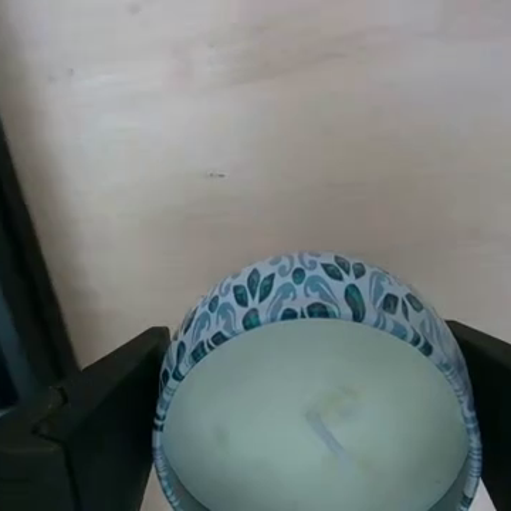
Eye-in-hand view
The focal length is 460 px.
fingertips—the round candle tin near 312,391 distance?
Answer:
Around 0.030 meters to the round candle tin near 312,391.
